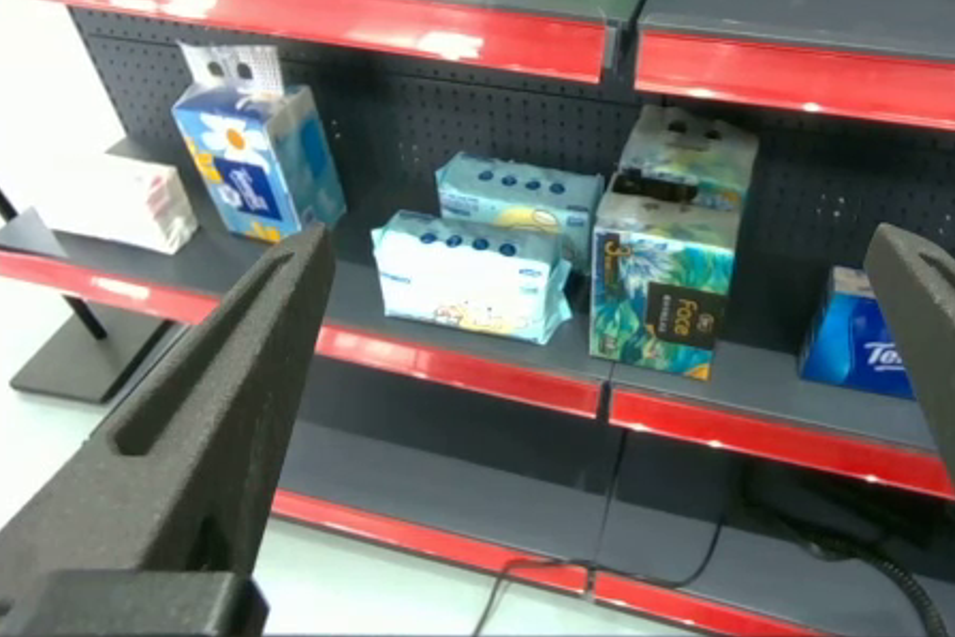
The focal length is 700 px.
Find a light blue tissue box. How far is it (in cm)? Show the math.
Position in the image: (471, 274)
Opposite edges: (376, 261), (560, 291)
Apparent span = √((560 - 376)² + (291 - 261)²) = 186 px
True span ≈ 19.6 cm
Distance = focal length · true span / apparent span = 700 · 19.6 / 186 = 73.8 cm
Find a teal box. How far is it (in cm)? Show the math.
Position in the image: (251, 133)
Opposite edges: (202, 174), (325, 137)
Apparent span = √((325 - 202)² + (174 - 137)²) = 128 px
True span ≈ 14.9 cm
Distance = focal length · true span / apparent span = 700 · 14.9 / 128 = 81.5 cm
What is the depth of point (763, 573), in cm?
93.8
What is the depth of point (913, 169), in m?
0.779
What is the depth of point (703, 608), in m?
0.911
